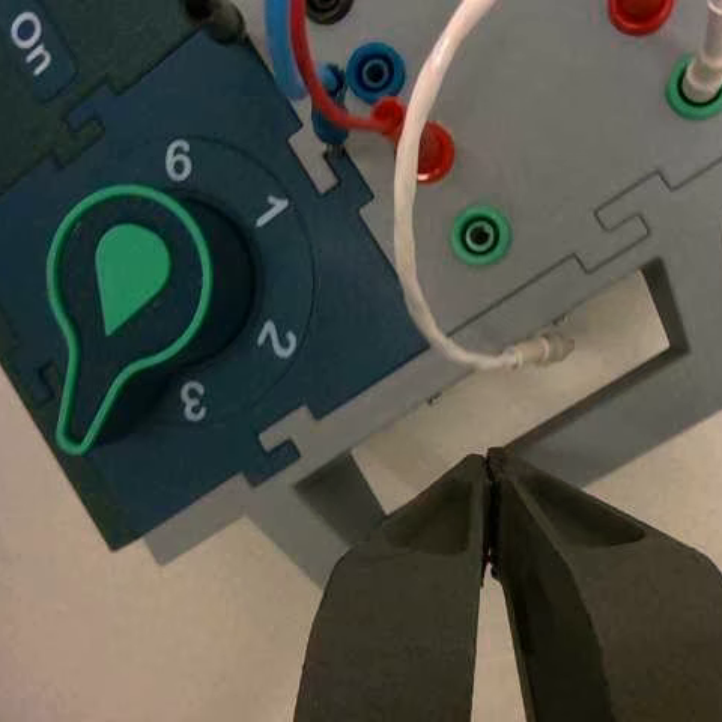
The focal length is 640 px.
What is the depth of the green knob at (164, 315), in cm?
14.4
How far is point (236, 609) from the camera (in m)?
0.266
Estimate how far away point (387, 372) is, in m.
0.159
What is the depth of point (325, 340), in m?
0.161
